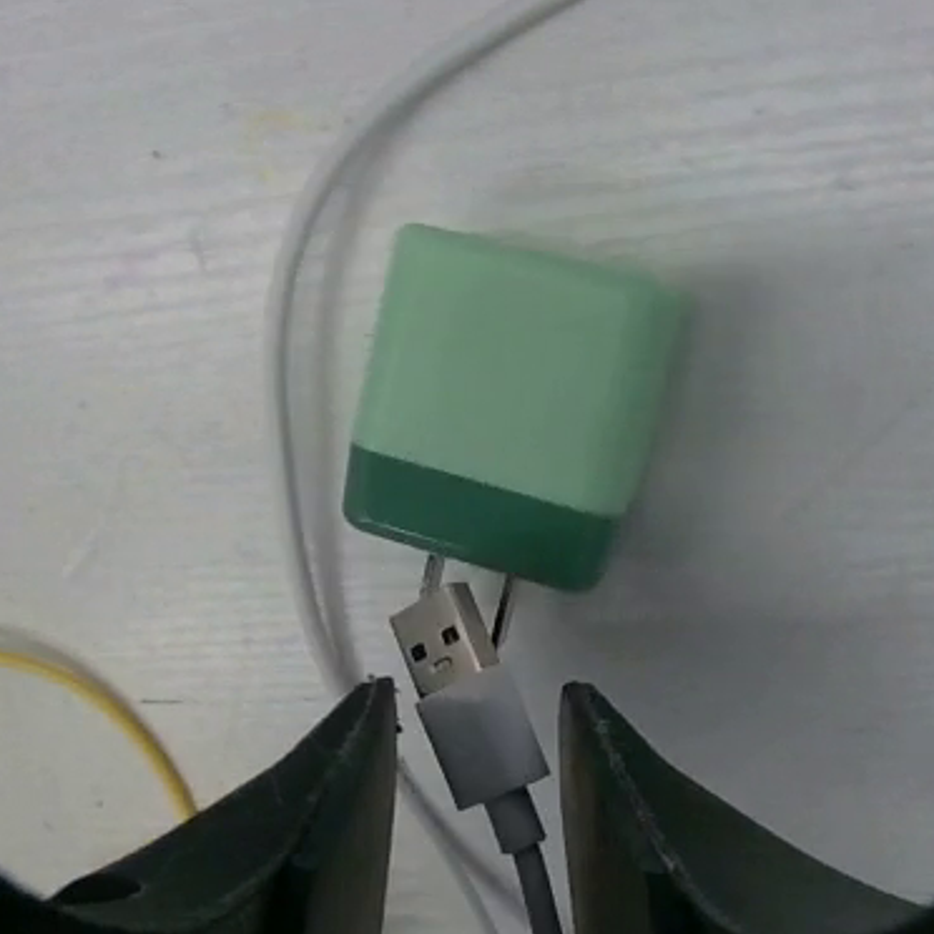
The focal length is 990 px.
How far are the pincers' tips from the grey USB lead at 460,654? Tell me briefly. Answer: roughly 1.3 cm
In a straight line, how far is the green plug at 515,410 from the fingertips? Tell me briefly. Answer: About 4.5 cm from the green plug at 515,410.
